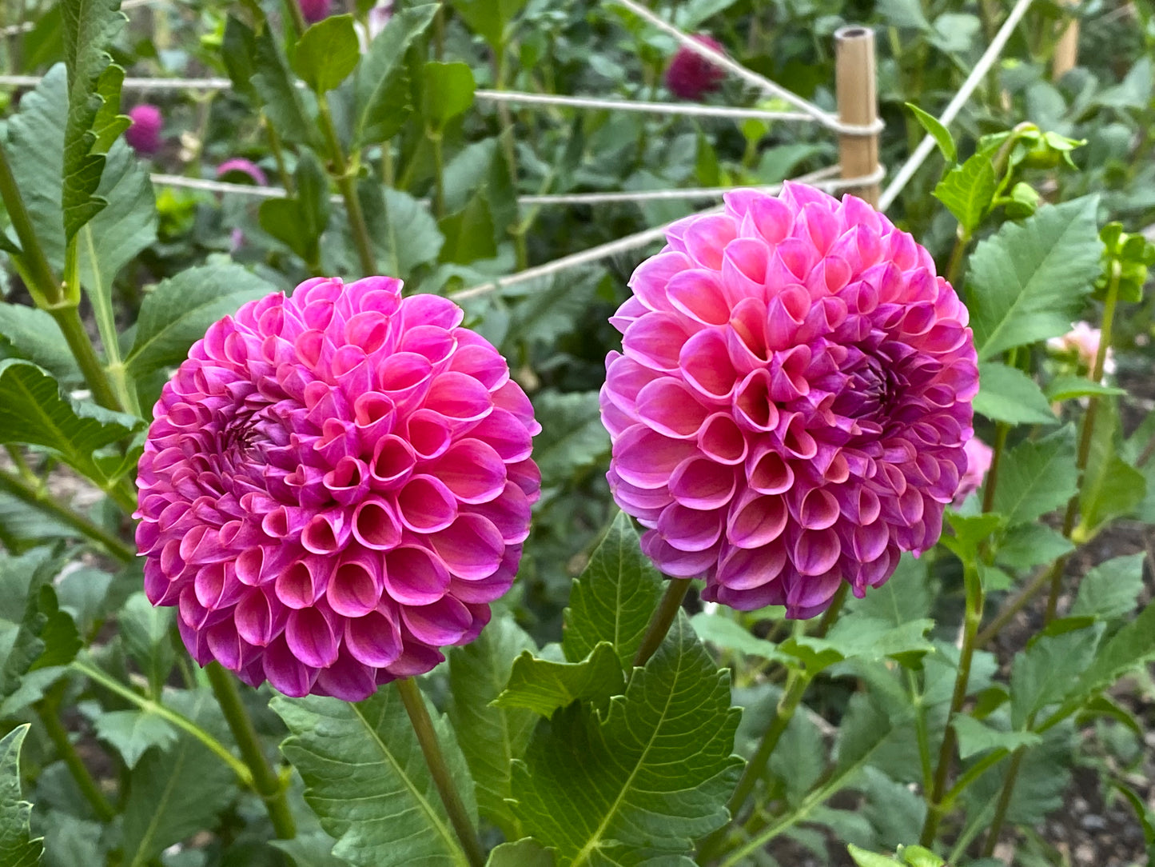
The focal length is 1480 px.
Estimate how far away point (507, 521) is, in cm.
34.6
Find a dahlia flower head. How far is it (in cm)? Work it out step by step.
Position in the image: (788, 399)
Edges: (767, 604), (809, 187)
Apparent size = √((809 − 767)² + (604 − 187)²) = 419 px
Physical size ≈ 9.7 cm
Distance from the camera = focal length × physical size ÷ apparent size = 1480 × 9.7 ÷ 419 = 34.3 cm
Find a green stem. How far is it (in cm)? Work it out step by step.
Position in the image: (954, 704)
Edges: (929, 848), (975, 568)
Apparent size = √((975 − 929)² + (848 − 568)²) = 284 px
Physical size ≈ 8.8 cm
Distance from the camera = focal length × physical size ÷ apparent size = 1480 × 8.8 ÷ 284 = 45.9 cm
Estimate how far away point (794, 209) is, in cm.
35.4
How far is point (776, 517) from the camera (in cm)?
34.1
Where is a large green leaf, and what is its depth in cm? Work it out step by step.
Position in the image: (490, 721)
Edges: (487, 625), (506, 836)
Apparent size = √((506 − 487)² + (836 − 625)²) = 212 px
Physical size ≈ 5.8 cm
Distance from the camera = focal length × physical size ÷ apparent size = 1480 × 5.8 ÷ 212 = 40.5 cm
